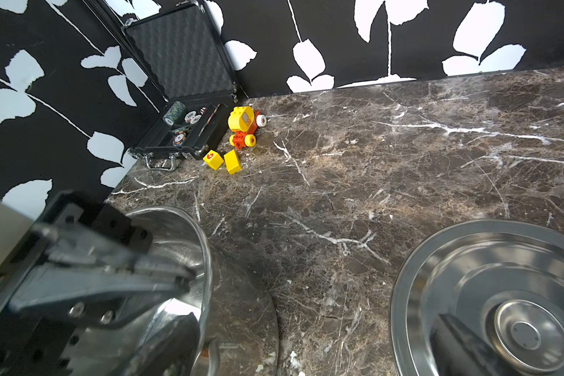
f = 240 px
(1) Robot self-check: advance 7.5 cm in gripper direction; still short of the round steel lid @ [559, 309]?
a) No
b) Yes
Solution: b
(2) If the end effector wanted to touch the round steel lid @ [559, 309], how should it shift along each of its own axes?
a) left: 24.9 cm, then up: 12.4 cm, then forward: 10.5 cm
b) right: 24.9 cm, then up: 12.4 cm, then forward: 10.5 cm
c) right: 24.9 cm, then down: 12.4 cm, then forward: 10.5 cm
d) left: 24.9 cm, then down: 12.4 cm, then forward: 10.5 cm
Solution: c
